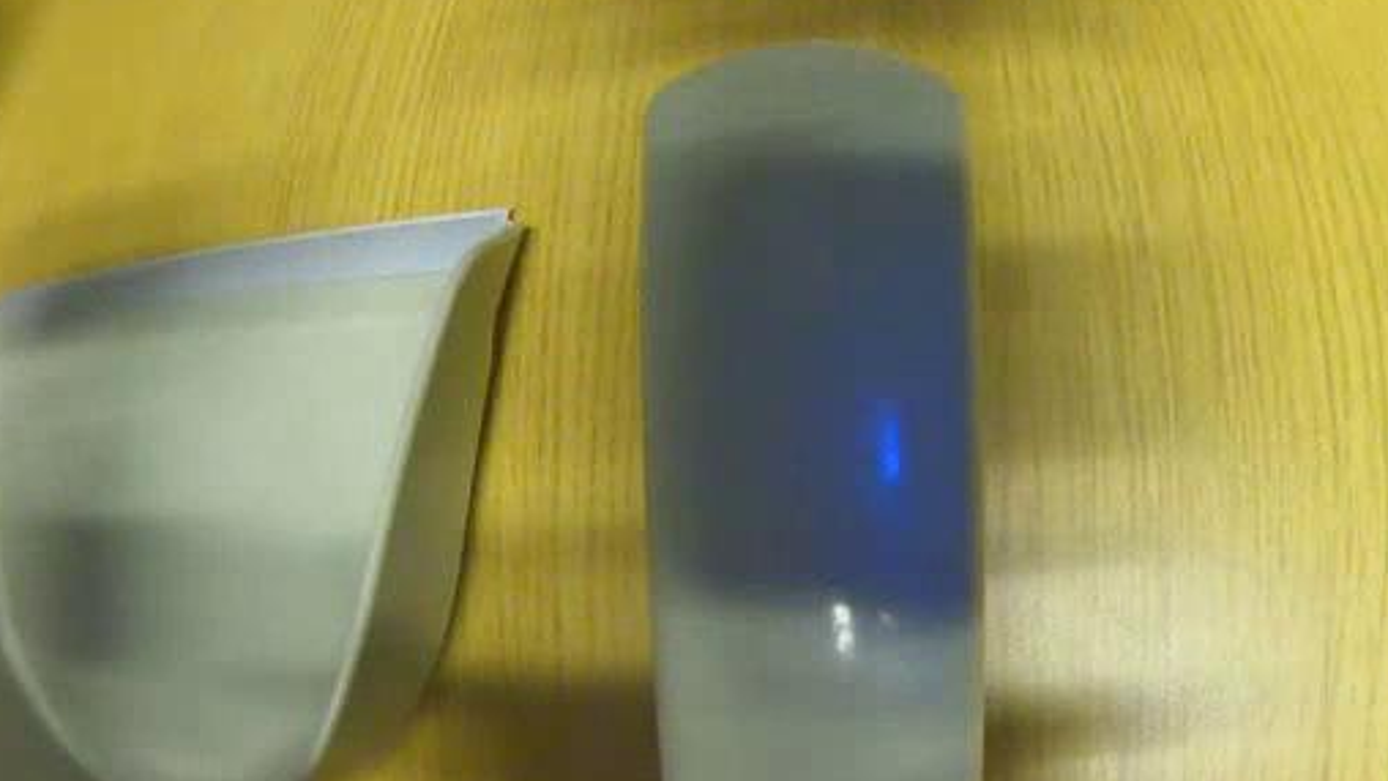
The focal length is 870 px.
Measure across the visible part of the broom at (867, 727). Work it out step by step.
Physical size ≈ 3.6 cm
Opposite edges: (660, 733), (983, 724)
Size in pixels = √((983 − 660)² + (733 − 724)²) = 323 px
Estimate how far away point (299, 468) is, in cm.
15.8
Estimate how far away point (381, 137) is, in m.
0.164
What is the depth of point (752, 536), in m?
0.088
